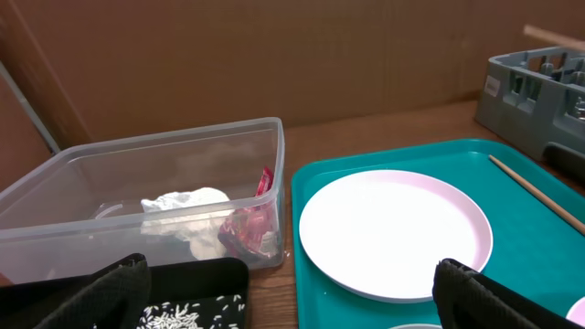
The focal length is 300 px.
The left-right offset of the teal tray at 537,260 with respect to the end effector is 8.6 inches to the right.
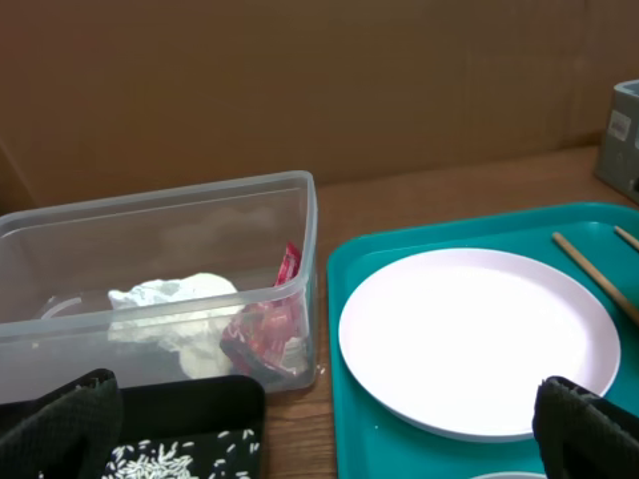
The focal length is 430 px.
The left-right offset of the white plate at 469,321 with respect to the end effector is 4.2 inches to the right.
